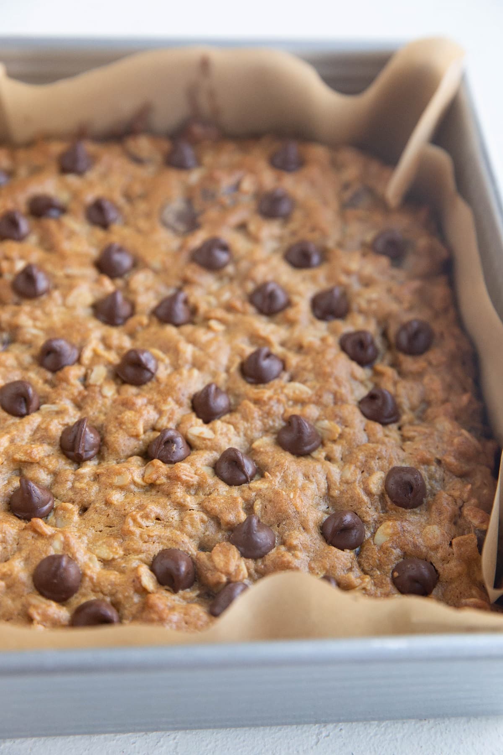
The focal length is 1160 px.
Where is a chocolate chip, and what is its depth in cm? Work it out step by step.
Pixel: (57, 577)
Opposite edges: (33, 573), (80, 582)
Apparent span = √((80 − 33)² + (582 − 573)²) = 48 px
Physical span ≈ 1.1 cm
Distance = focal length × physical span / apparent span = 1160 × 1.1 / 48 = 26.6 cm
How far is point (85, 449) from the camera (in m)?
0.291
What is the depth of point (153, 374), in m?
0.307
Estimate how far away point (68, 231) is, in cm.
34.0
